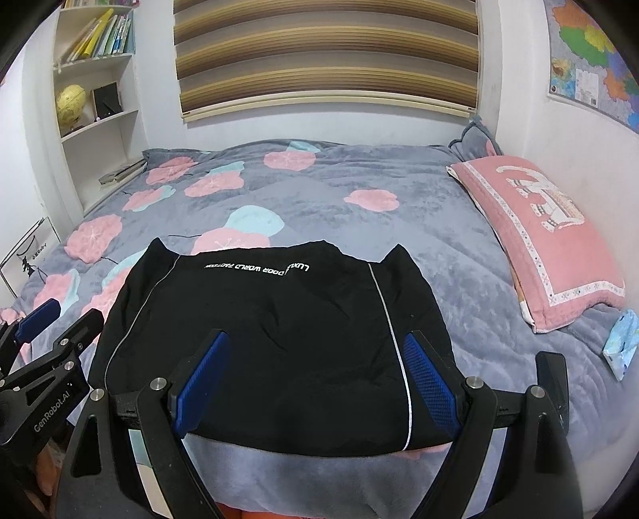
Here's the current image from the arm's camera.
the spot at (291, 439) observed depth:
19.3 centimetres
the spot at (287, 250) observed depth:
37.4 centimetres
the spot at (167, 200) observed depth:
76.3 centimetres
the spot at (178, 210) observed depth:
69.6 centimetres
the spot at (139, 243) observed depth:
57.5 centimetres
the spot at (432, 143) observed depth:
94.5 centimetres
